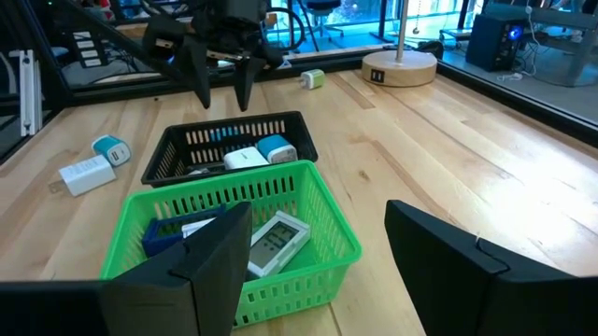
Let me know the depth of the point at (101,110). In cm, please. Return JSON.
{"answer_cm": 55.2}
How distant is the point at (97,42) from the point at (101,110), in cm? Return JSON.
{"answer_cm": 122.4}
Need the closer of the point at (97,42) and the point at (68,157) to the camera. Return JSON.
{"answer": "point at (68,157)"}
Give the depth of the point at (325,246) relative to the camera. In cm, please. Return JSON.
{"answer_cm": 22.7}
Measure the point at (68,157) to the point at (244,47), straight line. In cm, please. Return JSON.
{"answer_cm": 28.3}
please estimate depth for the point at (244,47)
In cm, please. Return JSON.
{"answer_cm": 42.3}
